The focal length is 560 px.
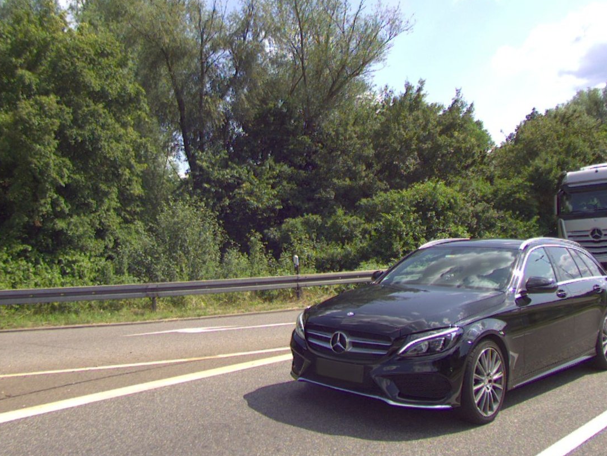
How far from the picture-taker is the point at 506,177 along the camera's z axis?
30965mm

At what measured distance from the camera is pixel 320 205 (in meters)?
28.7

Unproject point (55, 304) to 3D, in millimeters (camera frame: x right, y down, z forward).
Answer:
(-5687, 1690, 12177)

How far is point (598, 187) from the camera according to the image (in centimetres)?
2090

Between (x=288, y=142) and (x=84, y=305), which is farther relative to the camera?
(x=288, y=142)

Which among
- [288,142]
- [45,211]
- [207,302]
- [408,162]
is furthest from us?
[288,142]

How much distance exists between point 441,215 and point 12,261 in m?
17.6

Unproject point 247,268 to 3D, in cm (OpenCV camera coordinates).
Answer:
(-192, 129, 1866)

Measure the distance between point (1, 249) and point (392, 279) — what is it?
579 inches

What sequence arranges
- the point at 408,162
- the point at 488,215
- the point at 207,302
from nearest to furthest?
1. the point at 207,302
2. the point at 488,215
3. the point at 408,162

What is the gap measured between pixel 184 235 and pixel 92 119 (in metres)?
5.38

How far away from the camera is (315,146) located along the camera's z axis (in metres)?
33.1

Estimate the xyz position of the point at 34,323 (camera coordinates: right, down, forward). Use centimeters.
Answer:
(-563, 194, 1102)

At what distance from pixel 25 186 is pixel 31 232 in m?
3.26

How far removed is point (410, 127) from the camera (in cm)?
2902

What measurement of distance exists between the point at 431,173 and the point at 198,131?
41.4ft

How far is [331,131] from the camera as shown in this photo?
29.0m

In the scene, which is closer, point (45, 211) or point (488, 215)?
point (45, 211)

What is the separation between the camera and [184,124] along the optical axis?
3042cm

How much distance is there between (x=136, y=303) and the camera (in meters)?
13.0

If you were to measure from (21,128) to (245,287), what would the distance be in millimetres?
8488

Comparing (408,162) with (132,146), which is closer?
(132,146)

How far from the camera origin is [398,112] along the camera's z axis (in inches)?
1186
